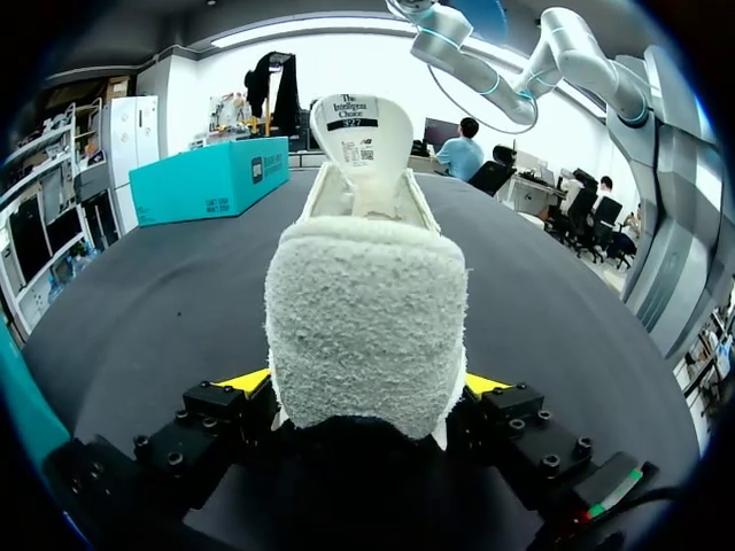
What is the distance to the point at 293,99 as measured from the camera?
1678mm

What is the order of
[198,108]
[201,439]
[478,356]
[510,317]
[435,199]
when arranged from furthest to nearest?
1. [198,108]
2. [435,199]
3. [510,317]
4. [478,356]
5. [201,439]

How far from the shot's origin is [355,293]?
0.161ft

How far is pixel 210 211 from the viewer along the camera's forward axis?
0.37 meters

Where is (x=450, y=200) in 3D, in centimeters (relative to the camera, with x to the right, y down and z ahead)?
(21.2, -20.2, 55.3)

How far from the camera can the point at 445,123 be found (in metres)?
2.42

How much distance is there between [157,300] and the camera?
183 millimetres

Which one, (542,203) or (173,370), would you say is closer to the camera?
(173,370)

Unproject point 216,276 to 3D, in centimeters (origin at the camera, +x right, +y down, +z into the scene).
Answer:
(-16.0, -0.6, 22.7)

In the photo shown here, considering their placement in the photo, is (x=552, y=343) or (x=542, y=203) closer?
(x=552, y=343)

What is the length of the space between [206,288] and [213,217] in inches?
9.67

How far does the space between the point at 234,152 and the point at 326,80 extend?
2.90 metres

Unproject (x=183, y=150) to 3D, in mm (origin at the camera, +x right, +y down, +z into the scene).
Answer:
(-2539, -1823, 2292)

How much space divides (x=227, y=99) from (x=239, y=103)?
0.745ft

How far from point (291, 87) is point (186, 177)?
2051 millimetres

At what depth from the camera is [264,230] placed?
33.1cm

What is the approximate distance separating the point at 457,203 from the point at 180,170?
23.77 inches

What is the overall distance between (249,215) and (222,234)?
86 mm

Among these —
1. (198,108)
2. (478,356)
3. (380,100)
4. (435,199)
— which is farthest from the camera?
(198,108)

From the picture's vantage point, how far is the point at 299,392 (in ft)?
0.18

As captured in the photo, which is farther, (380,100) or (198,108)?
(198,108)

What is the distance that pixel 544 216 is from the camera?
8.790 ft

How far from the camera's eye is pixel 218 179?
1.112 feet
